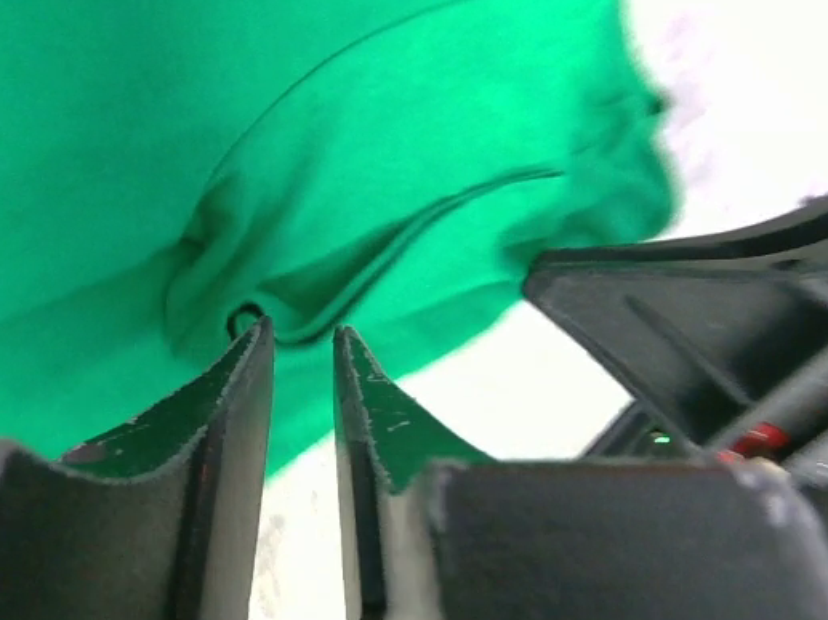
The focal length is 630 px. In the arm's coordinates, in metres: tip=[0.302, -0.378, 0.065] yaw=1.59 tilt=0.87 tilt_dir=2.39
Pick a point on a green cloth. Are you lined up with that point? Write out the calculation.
Green cloth: at (128, 108)
Spot straight below the gripper: (217, 291)
Gap right in the picture ≈ -0.023 m
Gap up in the picture ≈ 0.052 m
Picture right, in the arm's axes = (cos(yaw), sin(yaw)) = (cos(1.59), sin(1.59)) = (-0.019, 1.000)
Picture up, in the arm's axes = (-sin(yaw), cos(yaw)) = (-1.000, -0.019)
Move = gap right * picture right + gap up * picture up = -0.023 * (-0.019, 1.000) + 0.052 * (-1.000, -0.019) = (-0.052, -0.024) m
New position = tip + move = (0.302, -0.378) + (-0.052, -0.024) = (0.250, -0.402) m
Distance to move = sqrt((-0.052)^2 + (-0.024)^2) = 0.057 m
Lined up (within 0.02 m)? 0.057 >= 0.02, so no
